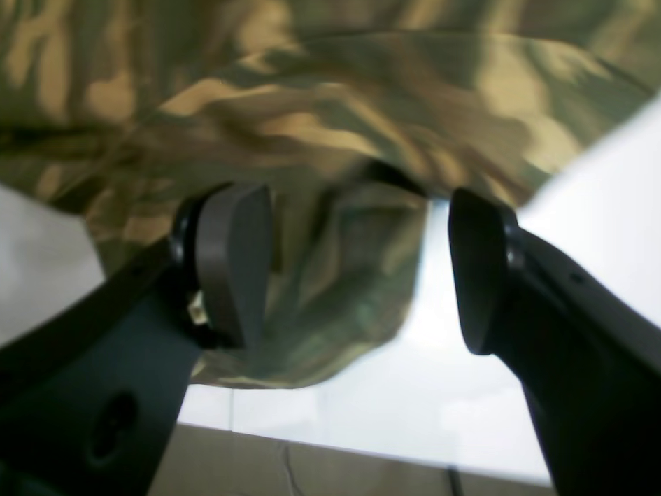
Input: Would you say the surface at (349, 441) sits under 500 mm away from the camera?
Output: Yes
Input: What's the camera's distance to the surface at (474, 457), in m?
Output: Roughly 0.199 m
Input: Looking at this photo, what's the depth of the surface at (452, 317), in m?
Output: Roughly 0.175 m
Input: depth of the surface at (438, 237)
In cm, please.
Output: Roughly 16.2 cm
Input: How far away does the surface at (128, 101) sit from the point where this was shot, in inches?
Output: Roughly 6.1 in
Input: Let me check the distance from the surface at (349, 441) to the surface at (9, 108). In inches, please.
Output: Roughly 8.5 in
